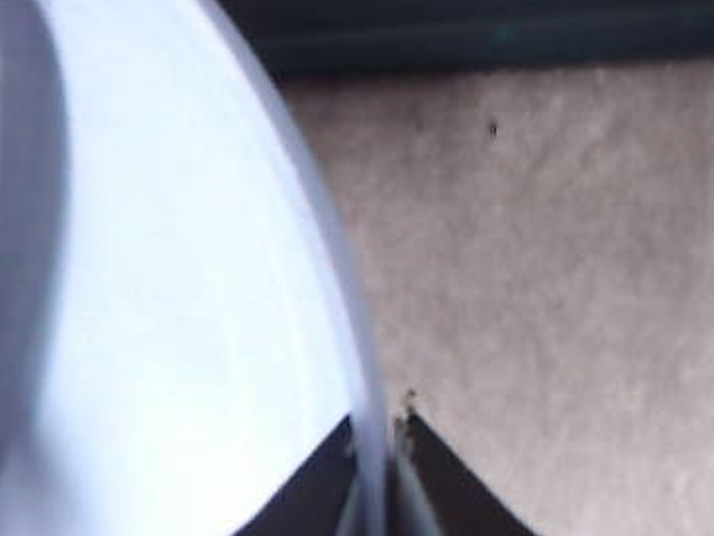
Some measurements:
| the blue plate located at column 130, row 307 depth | 6.6 inches |
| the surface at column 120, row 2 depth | 5.6 inches |
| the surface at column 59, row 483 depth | 7.3 inches |
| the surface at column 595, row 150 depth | 9.3 inches |
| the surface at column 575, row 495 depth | 9.4 inches |
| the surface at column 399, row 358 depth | 10.5 inches |
